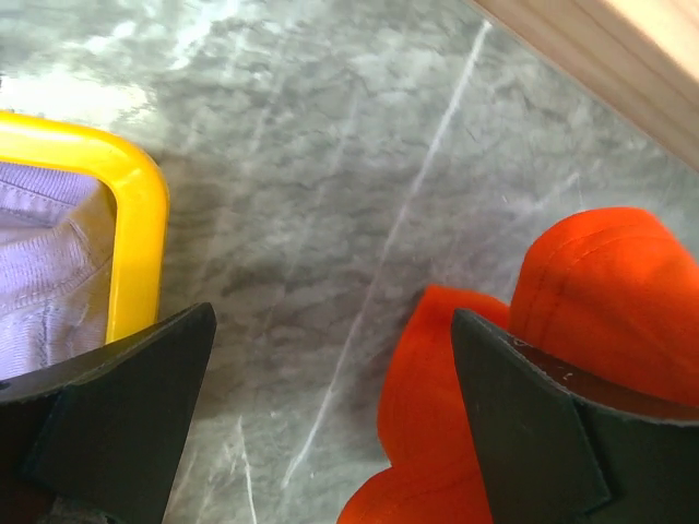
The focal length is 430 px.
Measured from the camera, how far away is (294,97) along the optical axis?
17.5 centimetres

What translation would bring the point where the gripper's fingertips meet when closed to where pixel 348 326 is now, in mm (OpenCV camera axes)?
(6, 13, 59)

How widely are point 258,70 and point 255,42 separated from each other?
10 millimetres

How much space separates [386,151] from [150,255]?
0.361ft

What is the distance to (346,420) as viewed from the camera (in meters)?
0.221

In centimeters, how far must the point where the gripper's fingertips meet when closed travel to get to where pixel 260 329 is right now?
5.8

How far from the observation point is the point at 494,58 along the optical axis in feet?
0.644

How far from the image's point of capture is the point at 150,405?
104 millimetres

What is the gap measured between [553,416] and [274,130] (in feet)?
0.481

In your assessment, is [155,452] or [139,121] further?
[139,121]

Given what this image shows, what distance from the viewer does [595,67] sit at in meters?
0.191

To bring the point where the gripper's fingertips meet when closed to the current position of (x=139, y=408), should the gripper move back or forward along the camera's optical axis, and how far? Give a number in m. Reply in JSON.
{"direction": "back", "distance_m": 0.051}

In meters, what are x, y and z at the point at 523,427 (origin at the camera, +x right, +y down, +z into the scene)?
(0.036, 0.033, 0.087)

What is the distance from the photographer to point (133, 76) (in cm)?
15.7

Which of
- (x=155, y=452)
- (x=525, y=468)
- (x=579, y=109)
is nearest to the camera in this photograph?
(x=525, y=468)

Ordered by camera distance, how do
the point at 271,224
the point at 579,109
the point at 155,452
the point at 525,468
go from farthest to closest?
1. the point at 579,109
2. the point at 271,224
3. the point at 155,452
4. the point at 525,468

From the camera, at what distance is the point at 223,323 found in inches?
7.47

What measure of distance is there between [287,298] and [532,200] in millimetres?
135

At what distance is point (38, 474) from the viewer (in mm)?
67

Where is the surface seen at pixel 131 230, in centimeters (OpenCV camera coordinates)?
(-6.6, -1.0, 13.0)

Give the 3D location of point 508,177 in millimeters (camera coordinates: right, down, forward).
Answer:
(80, -44, 214)

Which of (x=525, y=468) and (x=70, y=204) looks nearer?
(x=525, y=468)

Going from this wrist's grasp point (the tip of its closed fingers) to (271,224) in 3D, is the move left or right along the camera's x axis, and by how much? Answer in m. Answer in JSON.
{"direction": "left", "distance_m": 0.027}

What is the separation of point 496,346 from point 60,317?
0.147m

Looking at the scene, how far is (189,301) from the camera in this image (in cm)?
18.3

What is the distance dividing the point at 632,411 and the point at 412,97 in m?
0.159

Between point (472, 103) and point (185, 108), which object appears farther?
point (472, 103)
